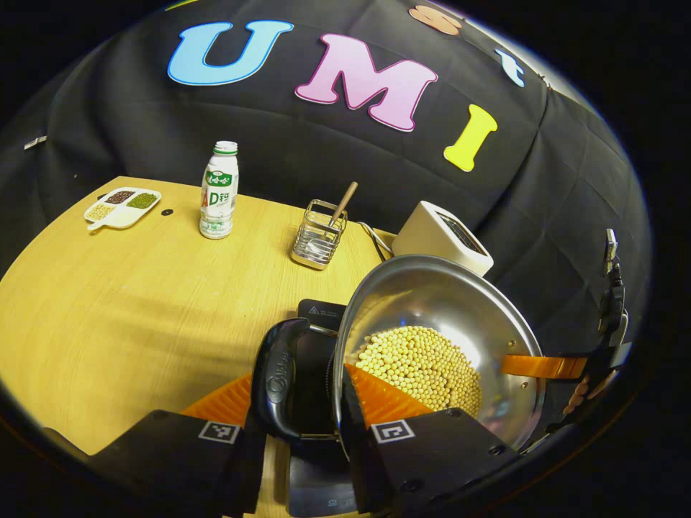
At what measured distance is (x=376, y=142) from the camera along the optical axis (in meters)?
0.56

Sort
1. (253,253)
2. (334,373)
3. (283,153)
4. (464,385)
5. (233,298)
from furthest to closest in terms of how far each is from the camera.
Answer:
(283,153) → (253,253) → (233,298) → (464,385) → (334,373)

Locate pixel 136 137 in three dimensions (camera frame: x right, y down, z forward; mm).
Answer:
(-559, -409, 349)

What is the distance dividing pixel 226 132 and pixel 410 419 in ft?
2.22

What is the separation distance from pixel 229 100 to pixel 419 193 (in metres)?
0.63

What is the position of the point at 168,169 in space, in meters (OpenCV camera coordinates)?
(-0.489, -0.301, 0.464)

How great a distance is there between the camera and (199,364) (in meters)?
0.20

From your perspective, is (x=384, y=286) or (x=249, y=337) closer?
(x=384, y=286)

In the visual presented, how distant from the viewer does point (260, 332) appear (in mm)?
275

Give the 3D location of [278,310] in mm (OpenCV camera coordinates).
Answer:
(-95, 86, 317)

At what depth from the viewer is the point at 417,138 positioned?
569 mm

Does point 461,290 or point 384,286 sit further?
point 461,290

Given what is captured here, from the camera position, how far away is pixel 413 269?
223 millimetres

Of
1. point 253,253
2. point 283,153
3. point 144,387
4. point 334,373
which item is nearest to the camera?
point 334,373

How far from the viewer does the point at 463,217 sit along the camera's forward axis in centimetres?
77.4

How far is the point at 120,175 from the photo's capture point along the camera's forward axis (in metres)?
0.40

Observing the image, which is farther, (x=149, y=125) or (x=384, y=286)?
(x=149, y=125)

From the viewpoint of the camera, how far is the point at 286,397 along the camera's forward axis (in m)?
0.08

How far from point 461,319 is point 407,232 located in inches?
12.04

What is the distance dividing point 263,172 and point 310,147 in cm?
14.8

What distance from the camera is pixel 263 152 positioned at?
1.695ft

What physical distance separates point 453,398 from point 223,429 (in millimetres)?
241

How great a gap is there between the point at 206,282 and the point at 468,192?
83.2 cm
